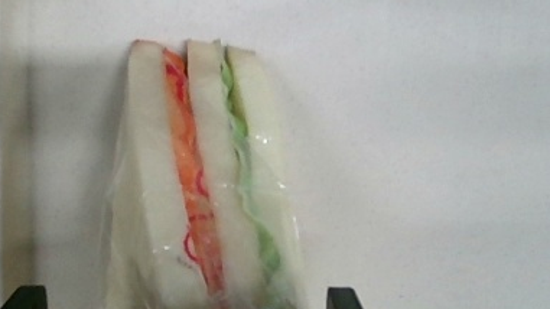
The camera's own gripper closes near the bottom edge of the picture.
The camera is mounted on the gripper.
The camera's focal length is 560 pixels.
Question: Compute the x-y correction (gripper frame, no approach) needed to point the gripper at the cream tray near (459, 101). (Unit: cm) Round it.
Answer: 11 centimeters to the right, 5 centimeters up

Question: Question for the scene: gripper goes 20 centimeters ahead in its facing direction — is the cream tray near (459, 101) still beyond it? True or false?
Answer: False

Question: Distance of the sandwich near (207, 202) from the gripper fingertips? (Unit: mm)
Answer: 29 millimeters

